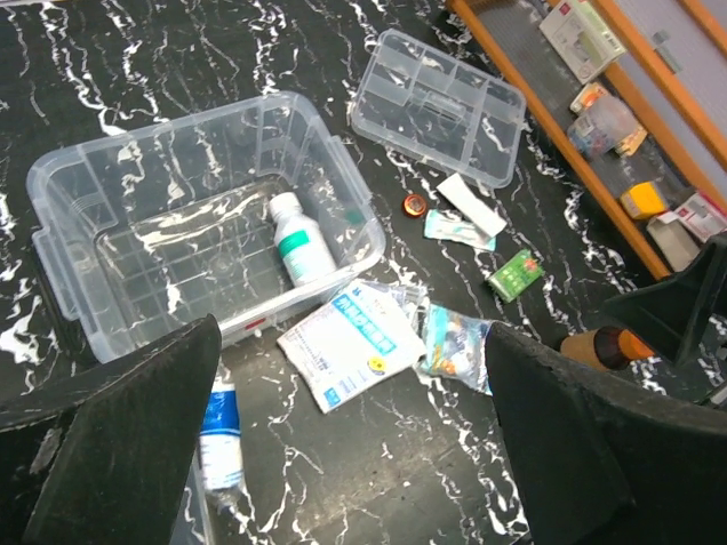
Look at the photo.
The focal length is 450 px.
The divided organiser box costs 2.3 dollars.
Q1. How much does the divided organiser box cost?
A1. 2.3 dollars

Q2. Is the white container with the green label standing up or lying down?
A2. It is lying down, leaning at an angle.

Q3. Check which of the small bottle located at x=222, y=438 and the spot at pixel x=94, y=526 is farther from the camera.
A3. the small bottle located at x=222, y=438

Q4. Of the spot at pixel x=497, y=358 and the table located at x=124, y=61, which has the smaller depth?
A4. the spot at pixel x=497, y=358

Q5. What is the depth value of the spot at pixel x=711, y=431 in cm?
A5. approximately 6.1 cm

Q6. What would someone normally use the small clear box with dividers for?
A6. Sorting and storing small items

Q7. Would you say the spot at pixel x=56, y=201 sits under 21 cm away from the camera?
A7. no

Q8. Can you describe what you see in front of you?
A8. I see my dark gripper fingers over a black marble-patterned surface with clear plastic bins, bottles, small packets and a wood-edged shelf with boxes on the right.

